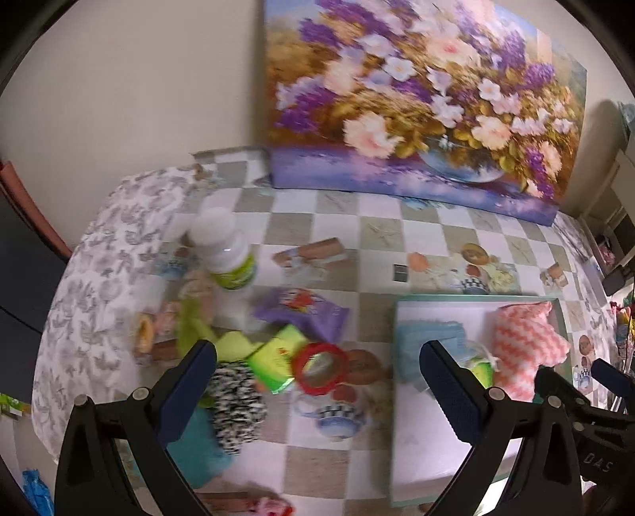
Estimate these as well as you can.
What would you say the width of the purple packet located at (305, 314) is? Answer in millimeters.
42 mm

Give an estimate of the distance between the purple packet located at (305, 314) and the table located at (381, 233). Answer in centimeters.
17.0 cm

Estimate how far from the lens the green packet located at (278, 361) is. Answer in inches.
8.9 in

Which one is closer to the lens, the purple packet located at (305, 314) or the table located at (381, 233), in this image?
the purple packet

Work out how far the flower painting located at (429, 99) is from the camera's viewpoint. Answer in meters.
0.254 m

